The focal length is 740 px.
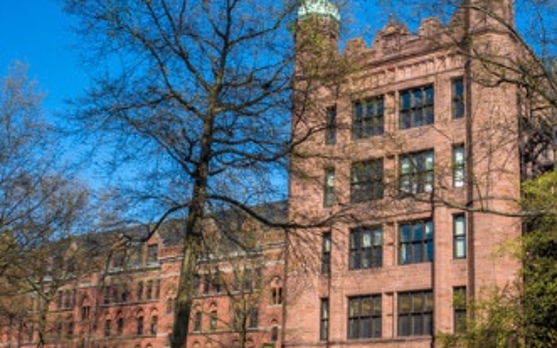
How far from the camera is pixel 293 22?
21278 mm

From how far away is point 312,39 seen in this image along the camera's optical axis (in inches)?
832

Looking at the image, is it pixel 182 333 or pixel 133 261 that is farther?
pixel 133 261

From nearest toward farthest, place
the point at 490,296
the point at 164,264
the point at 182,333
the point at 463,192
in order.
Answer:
the point at 182,333, the point at 490,296, the point at 463,192, the point at 164,264

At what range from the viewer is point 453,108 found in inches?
1512

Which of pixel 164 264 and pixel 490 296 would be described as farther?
pixel 164 264

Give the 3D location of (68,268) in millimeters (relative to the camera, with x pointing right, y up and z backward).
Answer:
(-11133, -5134, -40778)

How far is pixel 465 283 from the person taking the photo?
35.8 metres

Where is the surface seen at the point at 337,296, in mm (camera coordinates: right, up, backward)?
(3261, -6732, -39818)

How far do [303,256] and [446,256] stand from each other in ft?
55.3

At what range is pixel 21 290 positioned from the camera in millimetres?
35033

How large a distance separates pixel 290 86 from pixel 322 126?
1.46 m

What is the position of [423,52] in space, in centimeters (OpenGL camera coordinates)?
(791, 653, -4000)

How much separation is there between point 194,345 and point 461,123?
29.0m

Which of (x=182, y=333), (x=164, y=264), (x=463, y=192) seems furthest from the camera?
(x=164, y=264)

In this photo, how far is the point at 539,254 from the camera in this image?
31646mm

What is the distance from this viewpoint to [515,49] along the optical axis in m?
18.8

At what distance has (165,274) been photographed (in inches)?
2389

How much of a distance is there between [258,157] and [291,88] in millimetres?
2188

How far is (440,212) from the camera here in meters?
37.3

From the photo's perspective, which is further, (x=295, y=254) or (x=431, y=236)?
(x=431, y=236)

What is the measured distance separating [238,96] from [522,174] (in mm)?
21994

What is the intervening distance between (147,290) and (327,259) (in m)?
25.1
